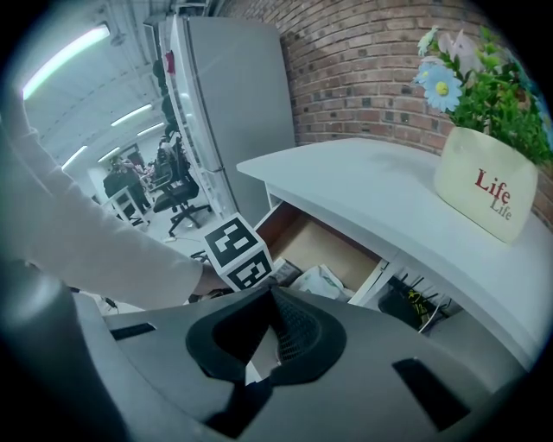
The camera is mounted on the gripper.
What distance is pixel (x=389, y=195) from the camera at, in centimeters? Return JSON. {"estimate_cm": 9.8}
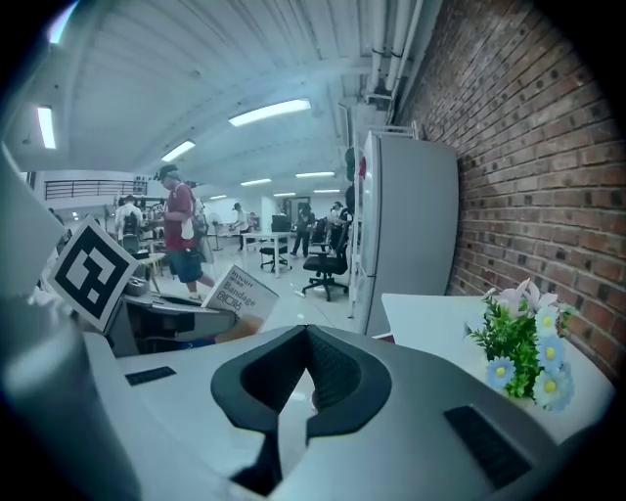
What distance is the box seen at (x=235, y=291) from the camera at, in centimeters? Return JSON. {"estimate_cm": 18.5}
